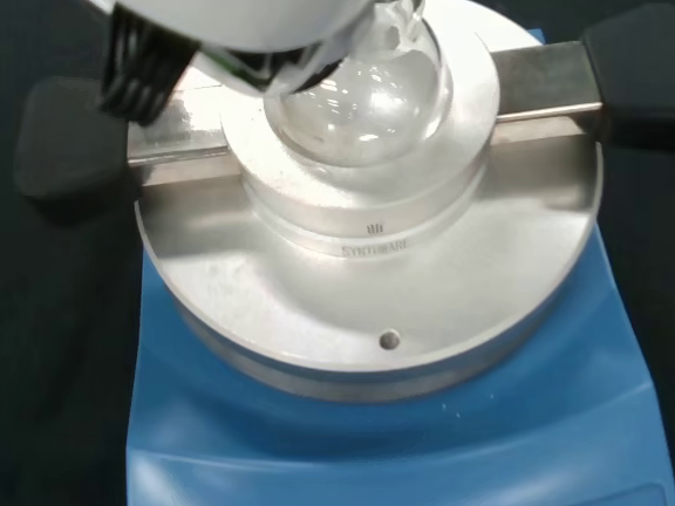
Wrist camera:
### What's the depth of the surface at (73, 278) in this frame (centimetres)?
31

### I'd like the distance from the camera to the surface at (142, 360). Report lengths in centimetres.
24

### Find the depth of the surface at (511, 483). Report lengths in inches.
8

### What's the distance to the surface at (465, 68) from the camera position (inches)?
8

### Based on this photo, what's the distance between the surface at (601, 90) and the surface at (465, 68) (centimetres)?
4

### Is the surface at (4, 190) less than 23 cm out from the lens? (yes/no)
No.

